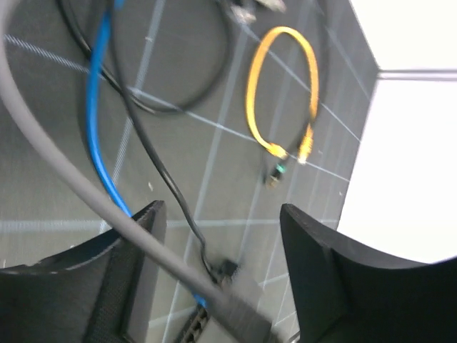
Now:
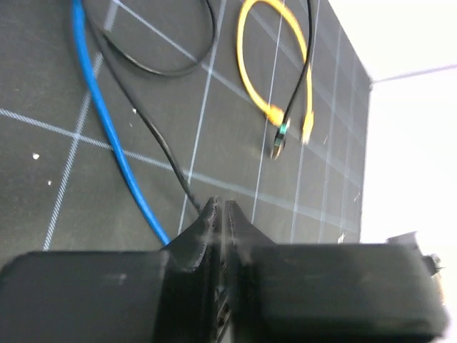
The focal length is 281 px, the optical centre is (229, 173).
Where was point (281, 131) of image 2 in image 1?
[279, 169]
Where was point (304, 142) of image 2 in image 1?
[300, 162]
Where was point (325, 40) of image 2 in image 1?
[338, 46]
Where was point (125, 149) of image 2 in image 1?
hidden
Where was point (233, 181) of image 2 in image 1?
[232, 217]
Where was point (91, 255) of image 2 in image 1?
on the gripper
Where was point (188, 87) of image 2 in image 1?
[198, 151]
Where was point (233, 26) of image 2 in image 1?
[245, 73]
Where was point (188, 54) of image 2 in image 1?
[201, 119]
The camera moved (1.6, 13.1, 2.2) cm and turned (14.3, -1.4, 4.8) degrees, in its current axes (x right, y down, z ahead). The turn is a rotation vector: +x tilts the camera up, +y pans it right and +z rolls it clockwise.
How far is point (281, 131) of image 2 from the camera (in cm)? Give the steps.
Same point in image 1: (279, 169)
Lens distortion: small
Without the rotation = (279, 169) rotated by (-14.3, 1.4, -4.8) degrees = (290, 236)
Shift in y = 236 - 131 = 105 px
Pixels from centre = 236 - 173 = 63 px
Depth = (focal length * move down - pixels from centre * move ahead) / shift = (281 * 13.1 - 63 * 2.2) / 105 = (3681.1 - 138.6) / 105 = 3542.5 / 105 = 33.7 cm
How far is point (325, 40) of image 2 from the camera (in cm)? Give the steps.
Same point in image 1: (338, 46)
Lens distortion: small
Without the rotation = (338, 46) rotated by (-14.3, 1.4, -4.8) degrees = (330, 114)
Shift in y = 114 - 40 = 74 px
Pixels from centre = 114 - 173 = -59 px
Depth = (focal length * move down - pixels from centre * move ahead) / shift = (281 * 13.1 - (-59) * 2.2) / 74 = (3681.1 - (-129.8)) / 74 = 3810.9 / 74 = 51.5 cm
